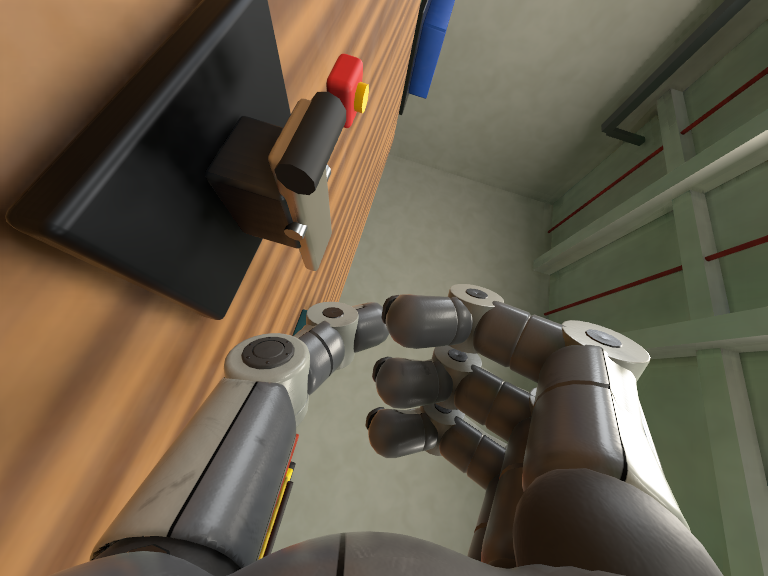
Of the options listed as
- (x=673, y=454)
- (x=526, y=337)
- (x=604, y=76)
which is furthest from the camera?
(x=604, y=76)

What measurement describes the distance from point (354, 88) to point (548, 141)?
6.617 meters

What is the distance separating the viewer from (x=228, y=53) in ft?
0.367

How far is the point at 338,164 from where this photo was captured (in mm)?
396

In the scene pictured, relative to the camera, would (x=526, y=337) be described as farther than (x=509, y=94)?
No

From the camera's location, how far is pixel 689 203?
3.297 metres

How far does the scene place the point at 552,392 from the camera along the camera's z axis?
6.6 cm

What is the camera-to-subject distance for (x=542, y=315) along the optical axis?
5.579 metres

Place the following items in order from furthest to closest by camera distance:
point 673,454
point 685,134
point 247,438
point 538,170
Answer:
1. point 538,170
2. point 685,134
3. point 673,454
4. point 247,438

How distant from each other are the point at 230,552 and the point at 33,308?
0.318 ft

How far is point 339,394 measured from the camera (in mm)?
4570

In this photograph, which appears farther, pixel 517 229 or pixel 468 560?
pixel 517 229

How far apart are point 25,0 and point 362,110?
3.99 inches

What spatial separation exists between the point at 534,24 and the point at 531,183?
9.911 ft

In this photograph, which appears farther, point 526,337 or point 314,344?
point 314,344

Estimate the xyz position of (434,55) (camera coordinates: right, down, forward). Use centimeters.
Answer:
(36.9, -169.7, 196.6)

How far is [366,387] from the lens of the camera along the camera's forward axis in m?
4.664

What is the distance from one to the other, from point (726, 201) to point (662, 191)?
56.8 cm

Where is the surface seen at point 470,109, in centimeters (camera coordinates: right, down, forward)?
(162.0, -334.2, 504.3)

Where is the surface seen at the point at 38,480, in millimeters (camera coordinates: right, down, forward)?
(-130, 72, 101)

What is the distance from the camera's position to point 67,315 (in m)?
0.094

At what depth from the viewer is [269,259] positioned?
0.251 m

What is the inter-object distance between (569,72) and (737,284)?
366.1 cm
